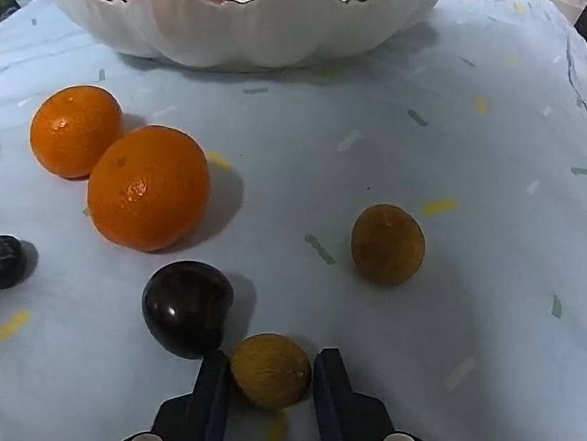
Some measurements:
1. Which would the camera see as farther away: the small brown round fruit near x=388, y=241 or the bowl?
bowl
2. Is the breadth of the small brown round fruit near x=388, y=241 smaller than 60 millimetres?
yes
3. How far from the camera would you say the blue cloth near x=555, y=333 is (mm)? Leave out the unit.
134
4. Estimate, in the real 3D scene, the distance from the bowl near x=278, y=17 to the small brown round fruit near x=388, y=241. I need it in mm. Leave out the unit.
117
